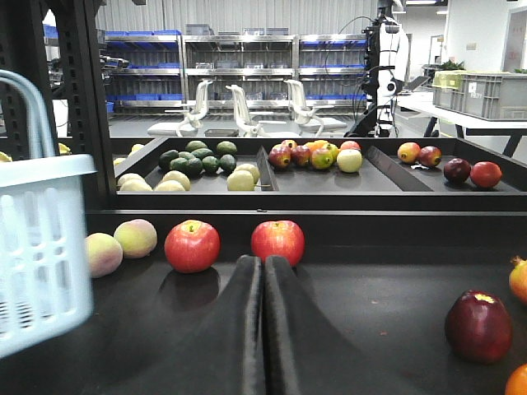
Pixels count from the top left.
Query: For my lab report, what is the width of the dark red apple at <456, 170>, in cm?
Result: 7.5 cm
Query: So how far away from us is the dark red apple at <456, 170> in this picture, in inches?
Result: 48.4 in
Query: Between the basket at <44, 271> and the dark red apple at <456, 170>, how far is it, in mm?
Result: 1170 mm
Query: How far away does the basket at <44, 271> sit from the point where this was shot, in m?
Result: 0.364 m
